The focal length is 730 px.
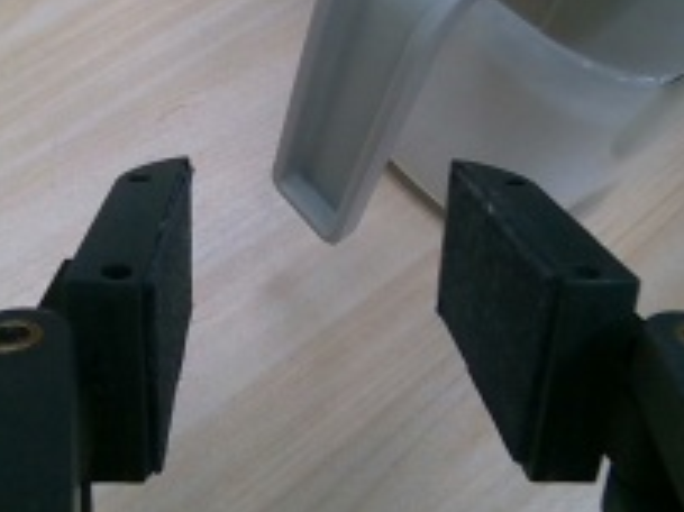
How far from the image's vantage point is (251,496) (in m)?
0.153

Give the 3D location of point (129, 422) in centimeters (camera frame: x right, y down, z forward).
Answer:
(-2.5, 1.9, 8.3)

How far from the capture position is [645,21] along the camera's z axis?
0.398 ft

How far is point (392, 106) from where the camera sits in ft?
0.408

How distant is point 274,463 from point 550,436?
0.273 feet

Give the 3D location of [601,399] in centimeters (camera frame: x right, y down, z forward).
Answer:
(2.8, 1.6, 8.5)

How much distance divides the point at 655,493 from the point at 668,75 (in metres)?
0.087

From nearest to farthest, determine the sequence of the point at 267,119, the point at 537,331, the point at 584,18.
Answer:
the point at 537,331 < the point at 584,18 < the point at 267,119

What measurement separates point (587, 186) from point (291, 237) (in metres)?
0.071

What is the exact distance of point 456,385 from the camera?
17.2cm

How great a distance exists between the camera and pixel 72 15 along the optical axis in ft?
0.668

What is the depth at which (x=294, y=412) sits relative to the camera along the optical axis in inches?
6.41

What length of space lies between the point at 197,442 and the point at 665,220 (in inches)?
5.38

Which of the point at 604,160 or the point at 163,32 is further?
the point at 163,32

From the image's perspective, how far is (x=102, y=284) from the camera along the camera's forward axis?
77 millimetres

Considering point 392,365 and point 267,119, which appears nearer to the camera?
point 392,365

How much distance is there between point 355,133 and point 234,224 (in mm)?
56

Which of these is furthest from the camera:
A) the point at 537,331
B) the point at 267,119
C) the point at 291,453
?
the point at 267,119

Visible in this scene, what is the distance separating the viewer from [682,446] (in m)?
0.068

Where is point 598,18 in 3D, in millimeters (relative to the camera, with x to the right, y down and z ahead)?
(42, -39, 123)

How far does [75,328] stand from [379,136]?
70 millimetres

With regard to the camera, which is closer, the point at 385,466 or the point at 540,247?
the point at 540,247

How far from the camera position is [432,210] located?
7.61 inches
